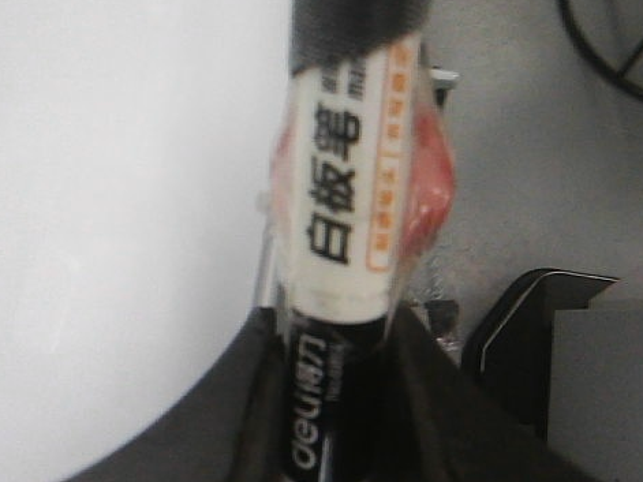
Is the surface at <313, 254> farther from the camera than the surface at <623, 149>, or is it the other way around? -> The surface at <623, 149>
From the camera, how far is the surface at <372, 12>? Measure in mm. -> About 80 millimeters
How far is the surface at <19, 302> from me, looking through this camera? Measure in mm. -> About 244 millimeters
